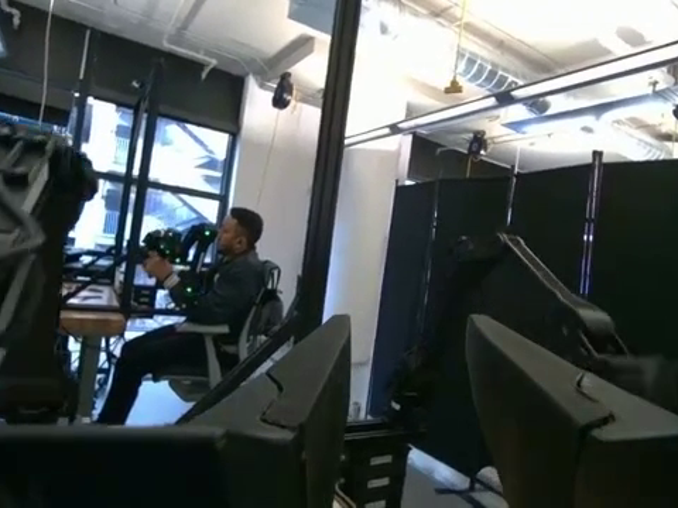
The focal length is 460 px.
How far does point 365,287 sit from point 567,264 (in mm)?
2306

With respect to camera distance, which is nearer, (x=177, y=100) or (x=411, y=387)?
(x=411, y=387)

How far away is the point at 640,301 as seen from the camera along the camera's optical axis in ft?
5.723

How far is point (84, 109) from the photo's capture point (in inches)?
160.89

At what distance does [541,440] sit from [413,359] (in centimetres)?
83.5

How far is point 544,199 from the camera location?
7.191 ft

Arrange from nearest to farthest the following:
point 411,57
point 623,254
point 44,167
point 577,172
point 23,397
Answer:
point 44,167, point 23,397, point 623,254, point 577,172, point 411,57

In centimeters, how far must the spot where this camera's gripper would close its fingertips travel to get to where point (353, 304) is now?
411.9

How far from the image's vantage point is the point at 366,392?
3.453 metres

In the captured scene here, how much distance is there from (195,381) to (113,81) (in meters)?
3.261

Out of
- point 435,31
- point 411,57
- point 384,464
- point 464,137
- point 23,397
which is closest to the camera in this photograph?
point 23,397

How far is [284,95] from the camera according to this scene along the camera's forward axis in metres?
4.478

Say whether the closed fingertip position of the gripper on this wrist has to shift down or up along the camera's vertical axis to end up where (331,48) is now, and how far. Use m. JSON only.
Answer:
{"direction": "up", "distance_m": 0.359}

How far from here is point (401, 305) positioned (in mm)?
3027

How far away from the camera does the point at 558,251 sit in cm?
209.9

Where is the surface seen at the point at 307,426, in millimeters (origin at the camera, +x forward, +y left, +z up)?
(63, 4, -24)

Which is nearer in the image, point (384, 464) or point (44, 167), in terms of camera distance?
point (44, 167)

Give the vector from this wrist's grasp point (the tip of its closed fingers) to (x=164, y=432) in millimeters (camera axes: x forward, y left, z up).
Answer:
(-72, 31, 6)

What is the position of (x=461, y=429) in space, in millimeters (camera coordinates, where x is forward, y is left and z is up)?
(2604, -712, -1024)

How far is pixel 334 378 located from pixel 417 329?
2882 millimetres

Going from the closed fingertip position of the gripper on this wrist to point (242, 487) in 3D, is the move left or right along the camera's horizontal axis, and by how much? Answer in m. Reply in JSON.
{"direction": "left", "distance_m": 0.026}

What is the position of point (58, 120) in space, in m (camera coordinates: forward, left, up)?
(4.013, 2.359, 1.126)

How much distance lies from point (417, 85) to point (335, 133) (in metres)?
3.669

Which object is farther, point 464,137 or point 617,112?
point 464,137

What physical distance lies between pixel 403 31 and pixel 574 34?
4.024ft

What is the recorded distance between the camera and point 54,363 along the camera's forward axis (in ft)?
1.842

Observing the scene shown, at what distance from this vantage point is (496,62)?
3458 mm
